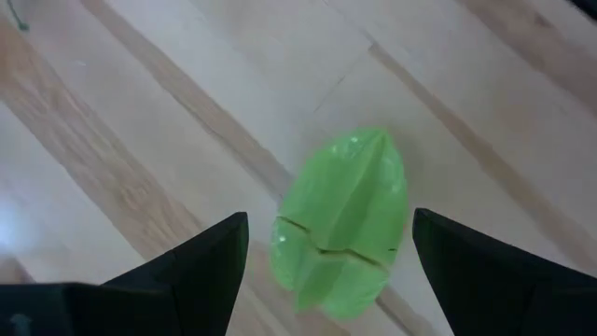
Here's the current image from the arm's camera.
Prompt: From this photo, how wide is the green toy fruit @ (340, 219), in cm?
Response: My estimate is 4.8 cm.

Prompt: How big is the green toy fruit @ (340, 219) along its longest side, in cm?
Response: It measures roughly 7.1 cm.

Prompt: Compute the depth of the green toy fruit @ (340, 219) in camera coordinates. I need it in cm.
Response: Close to 11.1 cm.

